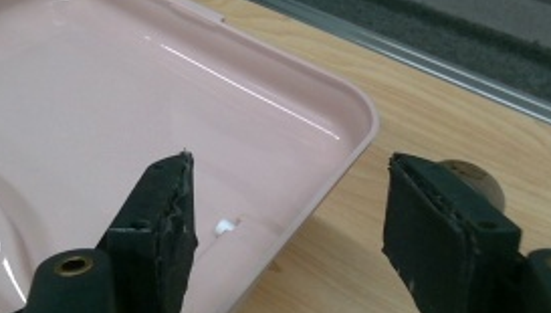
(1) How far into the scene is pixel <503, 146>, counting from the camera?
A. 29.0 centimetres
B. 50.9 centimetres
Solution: A
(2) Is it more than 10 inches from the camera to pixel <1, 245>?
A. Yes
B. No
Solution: B
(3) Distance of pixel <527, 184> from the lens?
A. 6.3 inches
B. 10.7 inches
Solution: B
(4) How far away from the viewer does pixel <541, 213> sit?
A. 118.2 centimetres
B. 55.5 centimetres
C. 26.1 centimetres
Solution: C
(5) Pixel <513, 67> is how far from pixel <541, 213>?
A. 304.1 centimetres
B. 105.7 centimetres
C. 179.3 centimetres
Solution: B
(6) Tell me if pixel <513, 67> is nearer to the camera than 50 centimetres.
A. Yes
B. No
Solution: B
